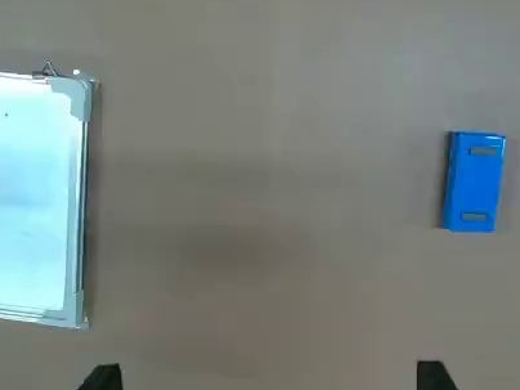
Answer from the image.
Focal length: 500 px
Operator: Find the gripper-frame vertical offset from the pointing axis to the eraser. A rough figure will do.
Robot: up 2 centimeters
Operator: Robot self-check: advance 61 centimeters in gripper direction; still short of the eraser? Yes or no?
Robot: no
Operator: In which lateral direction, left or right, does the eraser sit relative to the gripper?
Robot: right
